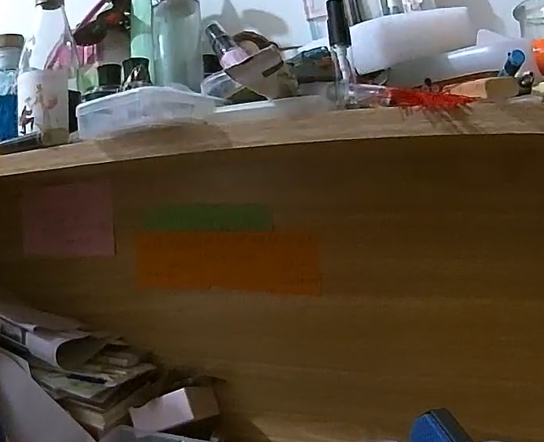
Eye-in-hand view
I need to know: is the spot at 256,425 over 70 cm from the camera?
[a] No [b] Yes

[a] No

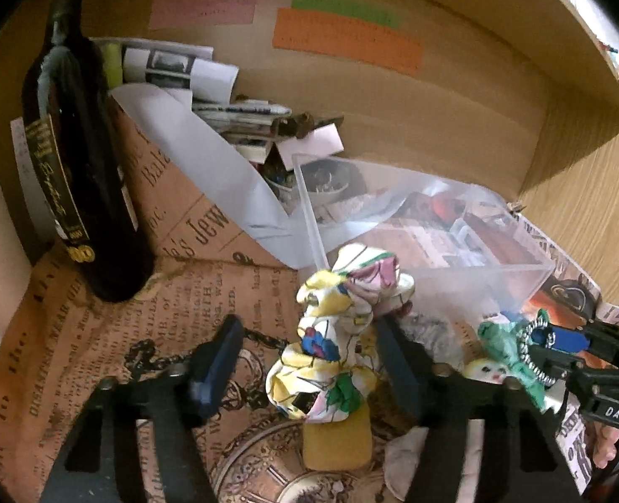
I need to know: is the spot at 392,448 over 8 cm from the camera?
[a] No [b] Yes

[b] Yes

